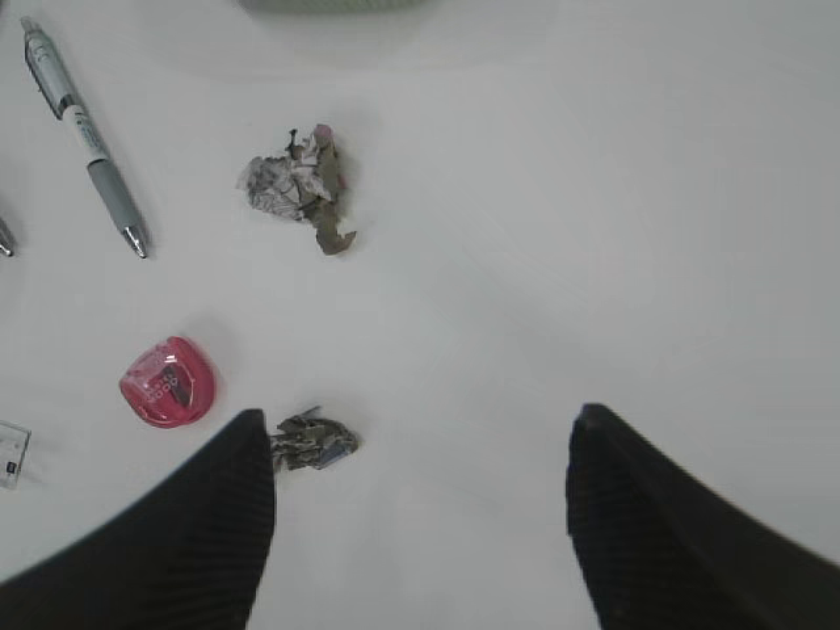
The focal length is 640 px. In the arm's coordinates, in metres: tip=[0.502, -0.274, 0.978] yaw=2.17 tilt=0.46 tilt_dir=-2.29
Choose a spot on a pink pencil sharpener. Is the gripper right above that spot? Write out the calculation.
Pink pencil sharpener: at (167, 386)
Going straight down, the gripper lands at: (458, 351)
Error right in the picture ≈ -0.138 m
Error up in the picture ≈ -0.016 m
Picture right, in the arm's axes = (cos(yaw), sin(yaw)) = (cos(2.17), sin(2.17)) = (-0.564, 0.826)
Picture up, in the arm's axes = (-sin(yaw), cos(yaw)) = (-0.826, -0.564)
Move = error right * picture right + error up * picture up = -0.138 * (-0.564, 0.826) + (-0.016) * (-0.826, -0.564) = (0.091, -0.105) m
Target = tip + move = (0.502, -0.274) + (0.091, -0.105) = (0.593, -0.379) m
Length of the move = sqrt(0.091^2 + (-0.105)^2) = 0.139 m
Lined up (within 0.02 m)? 0.139 >= 0.02, so no
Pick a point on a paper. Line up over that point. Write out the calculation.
Paper: at (295, 187)
Going straight down, the gripper lands at: (458, 351)
Error right in the picture ≈ -0.080 m
Error up in the picture ≈ 0.081 m
Picture right, in the arm's axes = (cos(yaw), sin(yaw)) = (cos(2.17), sin(2.17)) = (-0.564, 0.826)
Picture up, in the arm's axes = (-sin(yaw), cos(yaw)) = (-0.826, -0.564)
Move = error right * picture right + error up * picture up = -0.080 * (-0.564, 0.826) + 0.081 * (-0.826, -0.564) = (-0.022, -0.112) m
Target = tip + move = (0.502, -0.274) + (-0.022, -0.112) = (0.480, -0.386) m
Length of the move = sqrt((-0.022)^2 + (-0.112)^2) = 0.114 m
Already lined up (within 0.02 m)? 0.114 >= 0.02, so no
